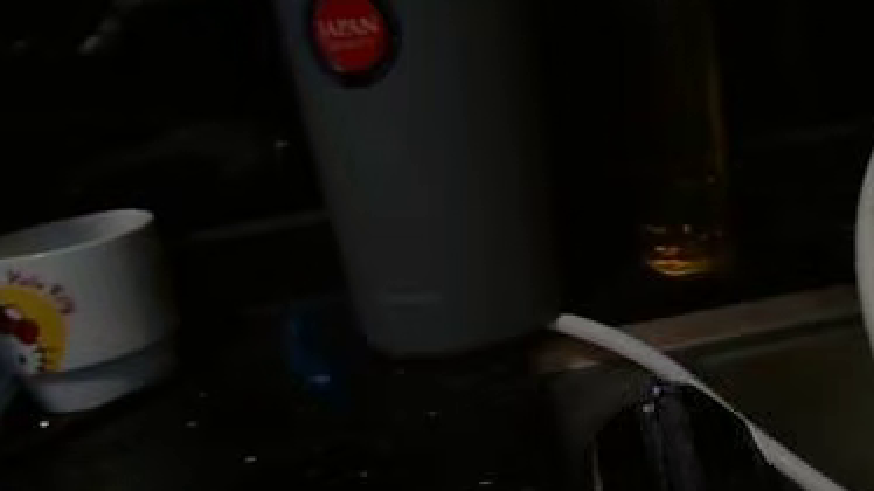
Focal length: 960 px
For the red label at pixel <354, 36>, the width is 38 millimeters.
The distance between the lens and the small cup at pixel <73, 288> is 435 millimeters.
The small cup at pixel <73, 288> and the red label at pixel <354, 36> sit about 175 millimeters from each other.
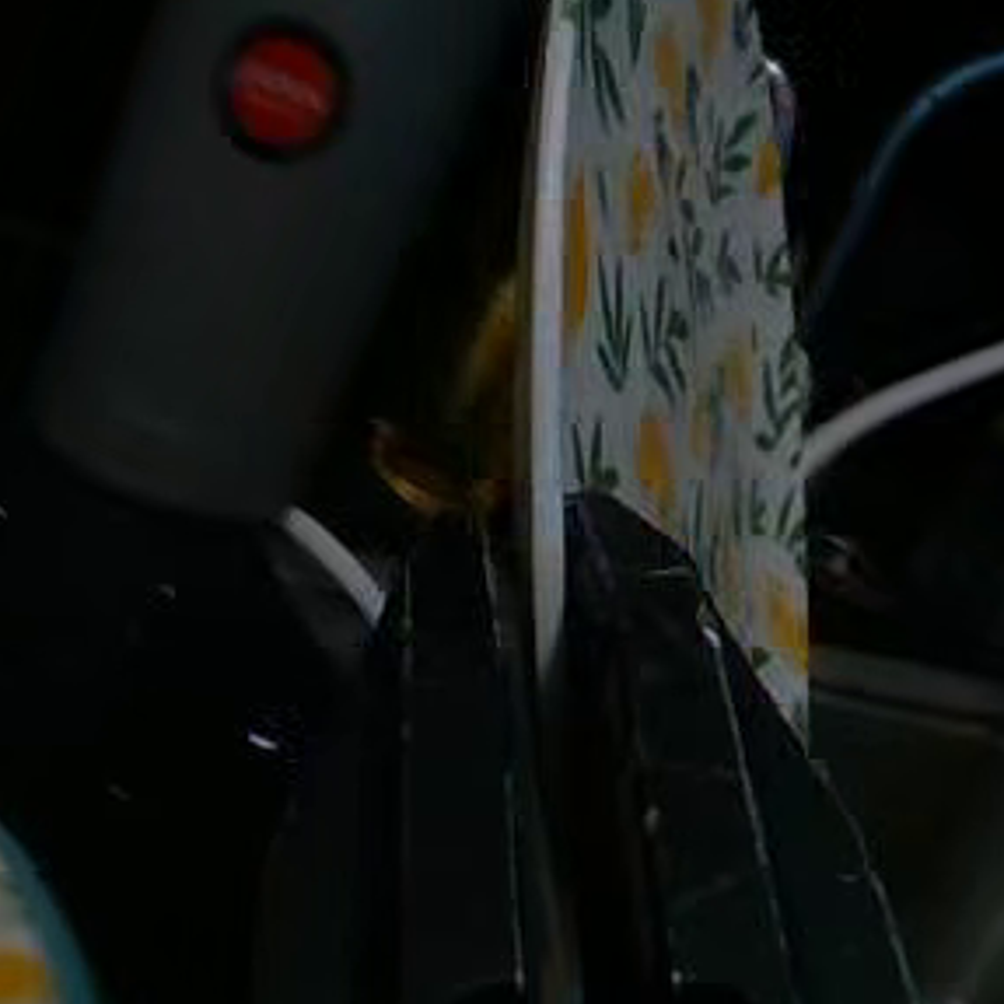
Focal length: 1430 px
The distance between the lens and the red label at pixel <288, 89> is 469 millimeters.
